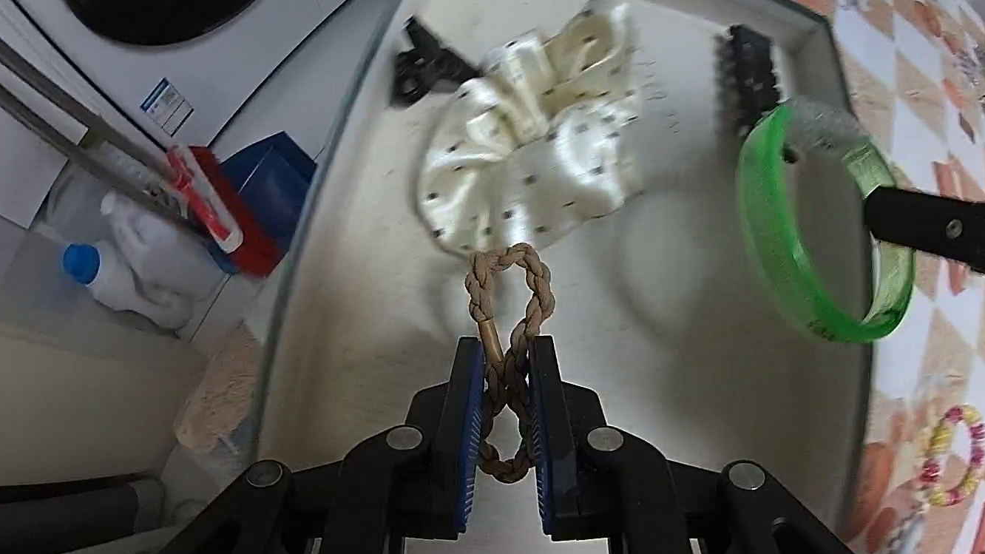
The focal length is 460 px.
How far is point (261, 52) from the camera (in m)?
0.75
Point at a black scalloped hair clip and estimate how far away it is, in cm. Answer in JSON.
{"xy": [747, 83], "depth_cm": 18.5}
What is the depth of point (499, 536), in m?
0.14
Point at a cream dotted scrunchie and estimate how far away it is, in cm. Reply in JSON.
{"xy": [532, 143], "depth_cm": 14.7}
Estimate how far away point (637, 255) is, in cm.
17.0
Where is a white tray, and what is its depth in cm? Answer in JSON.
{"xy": [384, 39], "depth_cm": 16.1}
